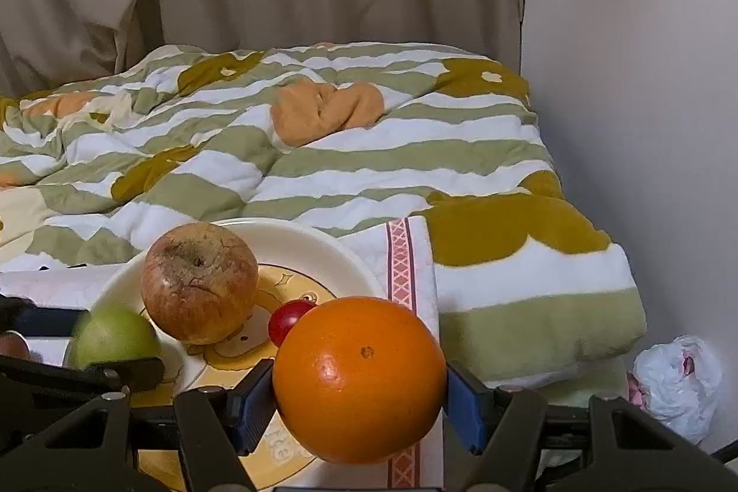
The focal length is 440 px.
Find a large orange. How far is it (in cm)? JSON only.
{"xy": [358, 373], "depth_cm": 11.4}
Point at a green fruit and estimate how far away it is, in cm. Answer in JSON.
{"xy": [113, 333], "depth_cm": 21.4}
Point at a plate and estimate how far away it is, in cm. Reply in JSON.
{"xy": [299, 261], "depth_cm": 29.0}
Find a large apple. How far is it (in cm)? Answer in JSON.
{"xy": [201, 271], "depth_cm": 22.7}
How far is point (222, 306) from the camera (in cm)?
22.7
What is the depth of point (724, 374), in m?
0.422
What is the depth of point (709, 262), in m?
0.463
